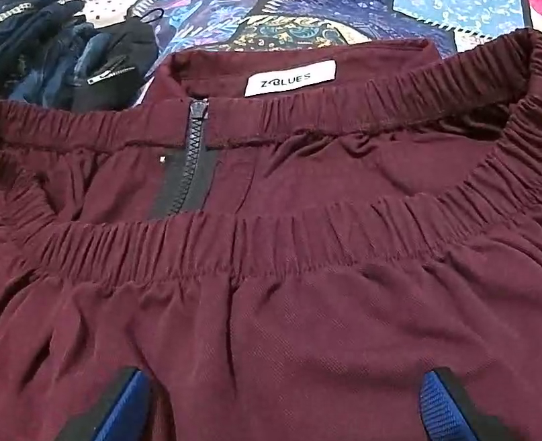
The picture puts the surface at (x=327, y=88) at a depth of 21.3 cm.
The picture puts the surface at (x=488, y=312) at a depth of 12.1 cm.
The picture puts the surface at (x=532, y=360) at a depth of 10.6 cm.
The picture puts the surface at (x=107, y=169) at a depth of 22.1 cm.
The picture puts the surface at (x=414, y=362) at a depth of 11.7 cm.
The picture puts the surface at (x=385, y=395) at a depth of 11.2 cm.
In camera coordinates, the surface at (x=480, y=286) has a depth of 12.8 cm.
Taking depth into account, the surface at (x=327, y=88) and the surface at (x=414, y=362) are 15.0 cm apart.
